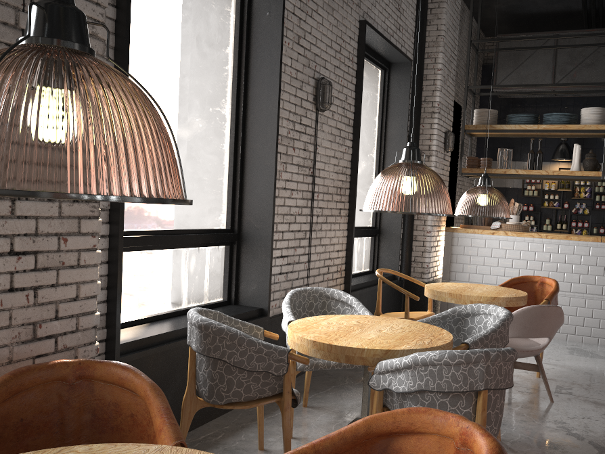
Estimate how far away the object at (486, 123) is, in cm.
857.3
